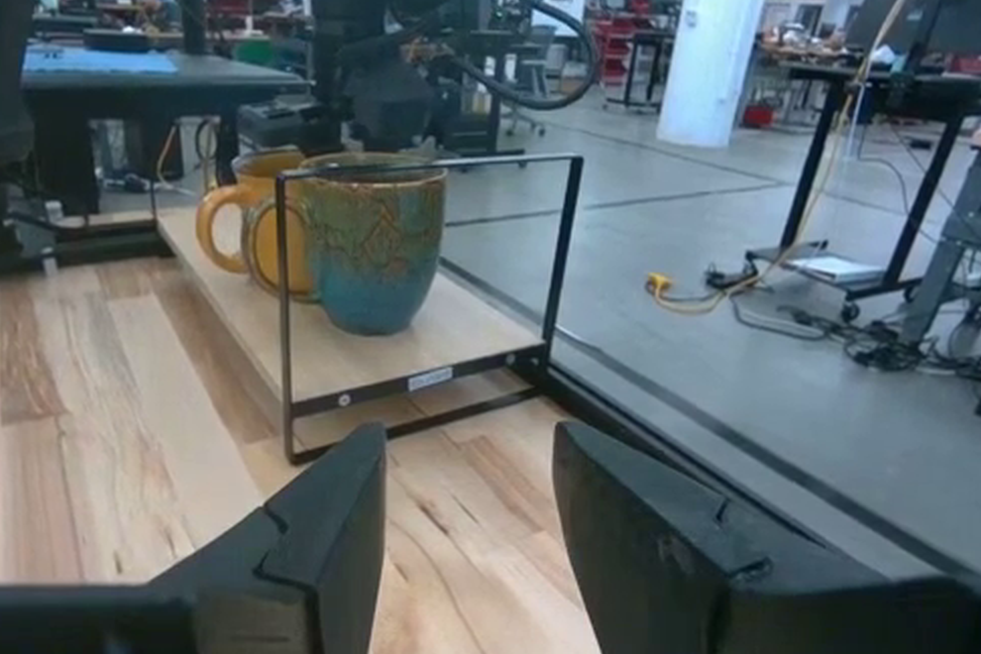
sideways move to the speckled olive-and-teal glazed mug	Left: 3 cm
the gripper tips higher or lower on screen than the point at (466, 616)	Higher
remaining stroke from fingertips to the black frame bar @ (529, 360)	36 cm
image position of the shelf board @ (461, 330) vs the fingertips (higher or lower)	Higher
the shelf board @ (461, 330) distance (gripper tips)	39 cm
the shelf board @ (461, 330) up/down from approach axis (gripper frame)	Down: 12 cm
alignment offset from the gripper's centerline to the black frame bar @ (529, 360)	Right: 8 cm, then down: 14 cm
